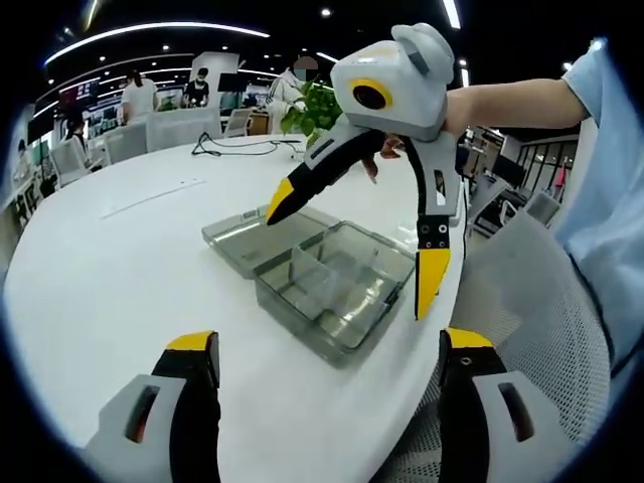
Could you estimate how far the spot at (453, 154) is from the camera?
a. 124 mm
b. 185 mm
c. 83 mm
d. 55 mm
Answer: a
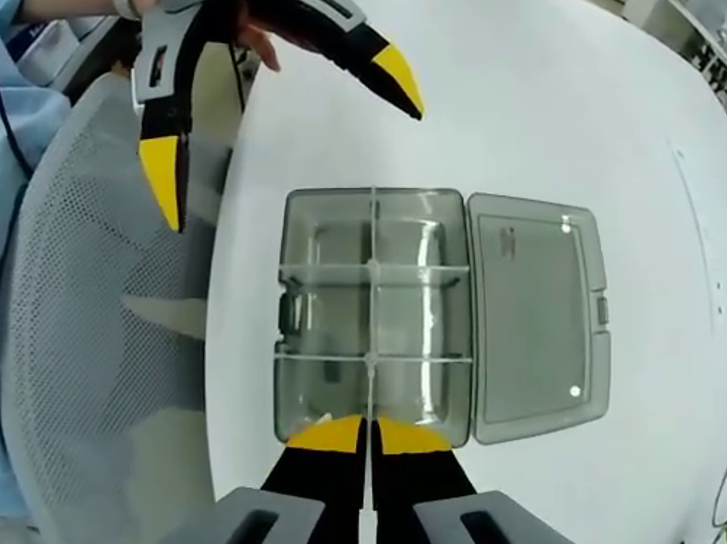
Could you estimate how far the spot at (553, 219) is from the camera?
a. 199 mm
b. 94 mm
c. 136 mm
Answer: a
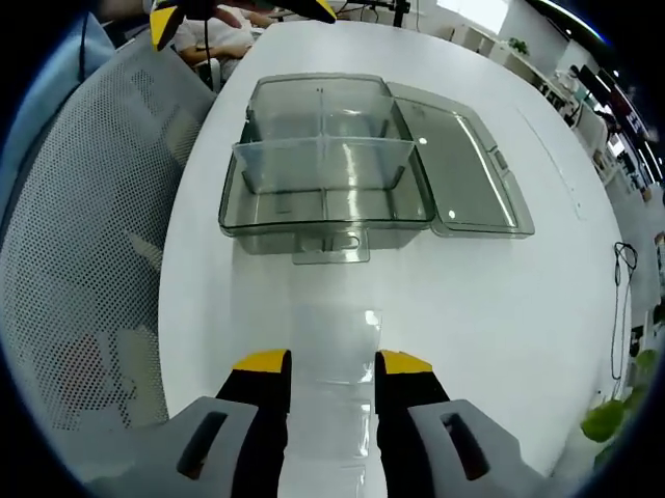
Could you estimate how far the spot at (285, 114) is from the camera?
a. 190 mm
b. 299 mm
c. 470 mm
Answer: a
